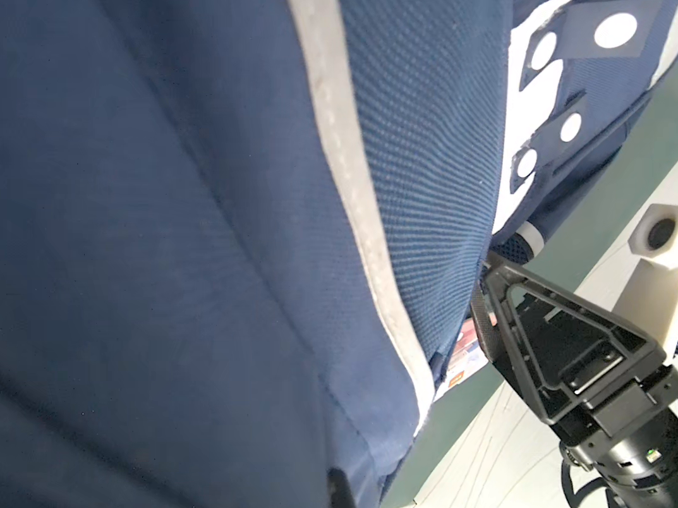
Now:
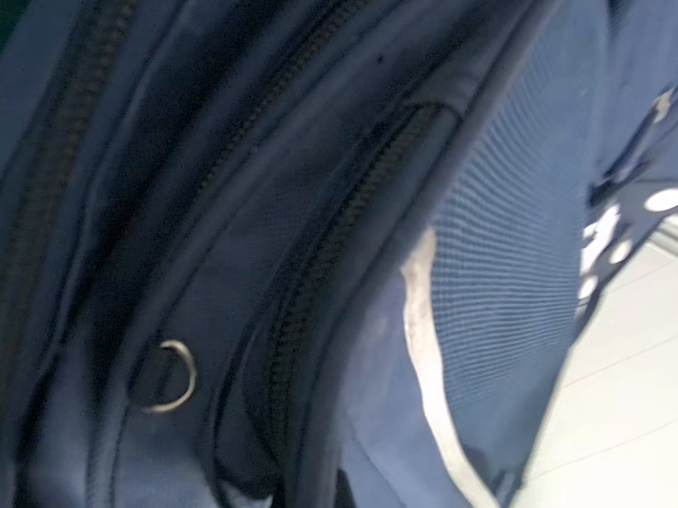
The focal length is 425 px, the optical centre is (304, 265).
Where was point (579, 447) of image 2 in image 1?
hidden
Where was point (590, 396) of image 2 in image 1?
hidden
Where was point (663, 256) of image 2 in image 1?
out of view
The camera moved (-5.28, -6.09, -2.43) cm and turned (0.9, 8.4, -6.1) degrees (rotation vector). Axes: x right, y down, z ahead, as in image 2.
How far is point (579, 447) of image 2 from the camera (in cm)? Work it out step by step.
In image 1: hidden, so can't triangulate
Depth by eye ≈ 66.3 cm
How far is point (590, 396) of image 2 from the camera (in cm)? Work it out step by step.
In image 1: hidden, so can't triangulate
Depth by eye ≈ 67.8 cm
